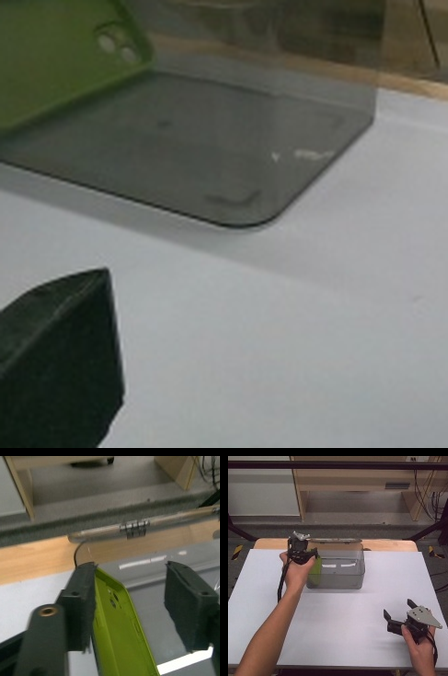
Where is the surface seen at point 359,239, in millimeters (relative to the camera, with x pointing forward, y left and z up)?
(258, -62, -7)

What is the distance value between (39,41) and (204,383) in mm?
170

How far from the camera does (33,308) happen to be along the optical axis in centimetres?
8.4

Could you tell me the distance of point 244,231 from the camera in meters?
0.270

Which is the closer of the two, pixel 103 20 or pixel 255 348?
pixel 255 348

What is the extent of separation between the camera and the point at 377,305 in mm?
219

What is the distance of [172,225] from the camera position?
0.279 m

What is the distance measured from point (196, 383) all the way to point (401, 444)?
0.070m

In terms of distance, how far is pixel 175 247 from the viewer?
10.36 inches

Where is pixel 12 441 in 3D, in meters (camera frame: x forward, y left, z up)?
(0.070, 0.024, -0.025)

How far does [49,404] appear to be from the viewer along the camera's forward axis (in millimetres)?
78

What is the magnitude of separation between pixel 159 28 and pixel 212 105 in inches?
1.36

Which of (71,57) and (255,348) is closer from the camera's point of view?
(255,348)

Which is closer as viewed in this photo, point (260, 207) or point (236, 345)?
point (236, 345)

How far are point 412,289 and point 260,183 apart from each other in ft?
0.268

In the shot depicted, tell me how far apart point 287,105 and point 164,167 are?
6.2 centimetres

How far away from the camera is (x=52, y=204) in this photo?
0.987 ft

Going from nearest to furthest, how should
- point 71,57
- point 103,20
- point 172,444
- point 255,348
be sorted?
point 172,444 → point 255,348 → point 103,20 → point 71,57

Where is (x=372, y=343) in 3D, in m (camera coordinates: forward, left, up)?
(0.202, -0.053, -0.043)

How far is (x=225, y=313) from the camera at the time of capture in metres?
0.223

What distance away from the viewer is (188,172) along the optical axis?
266mm

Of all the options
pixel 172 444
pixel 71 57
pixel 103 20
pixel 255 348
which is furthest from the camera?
pixel 71 57

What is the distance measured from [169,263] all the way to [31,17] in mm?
120
